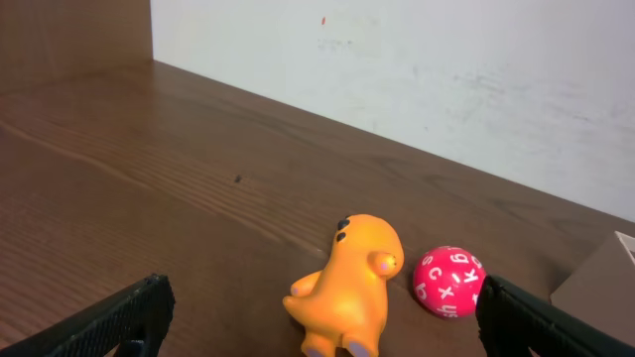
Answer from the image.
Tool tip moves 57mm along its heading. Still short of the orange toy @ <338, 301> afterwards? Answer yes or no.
yes
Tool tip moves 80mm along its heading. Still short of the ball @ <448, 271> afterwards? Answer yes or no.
yes
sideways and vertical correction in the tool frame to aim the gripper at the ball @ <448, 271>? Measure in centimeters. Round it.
11cm to the right / 13cm down
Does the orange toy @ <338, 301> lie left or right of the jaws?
right
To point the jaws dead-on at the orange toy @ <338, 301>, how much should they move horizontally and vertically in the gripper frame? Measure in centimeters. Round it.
1cm to the right / 10cm down
